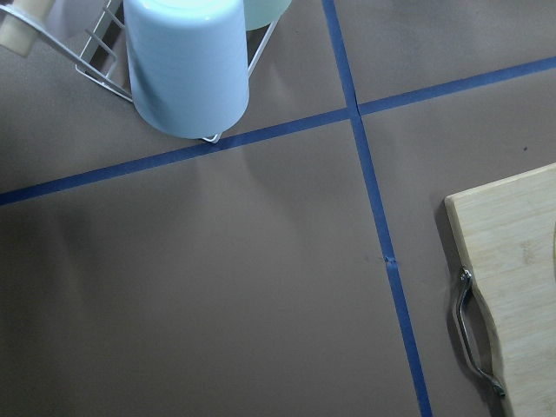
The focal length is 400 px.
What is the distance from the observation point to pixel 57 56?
0.34 metres

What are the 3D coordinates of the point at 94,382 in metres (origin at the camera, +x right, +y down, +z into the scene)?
(-0.155, 0.145, 0.339)

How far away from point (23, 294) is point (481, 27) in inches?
17.53

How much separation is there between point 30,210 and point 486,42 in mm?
408

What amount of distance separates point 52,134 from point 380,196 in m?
0.28

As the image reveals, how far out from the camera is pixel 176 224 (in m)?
0.34

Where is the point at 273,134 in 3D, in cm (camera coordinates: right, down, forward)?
(-0.4, -6.5, 34.2)

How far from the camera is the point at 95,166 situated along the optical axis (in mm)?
339

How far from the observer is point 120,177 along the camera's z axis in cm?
33.9

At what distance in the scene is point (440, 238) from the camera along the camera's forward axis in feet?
1.13

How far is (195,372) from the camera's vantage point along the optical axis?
34.2 cm

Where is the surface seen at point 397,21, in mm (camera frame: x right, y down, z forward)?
(100, -160, 340)

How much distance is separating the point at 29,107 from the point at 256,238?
21.9cm

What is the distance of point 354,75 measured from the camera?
13.41 inches

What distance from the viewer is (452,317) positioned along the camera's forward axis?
34.5 centimetres

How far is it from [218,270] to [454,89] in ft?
0.83

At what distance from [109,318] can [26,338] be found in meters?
0.07

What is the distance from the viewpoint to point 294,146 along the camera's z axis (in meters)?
0.34
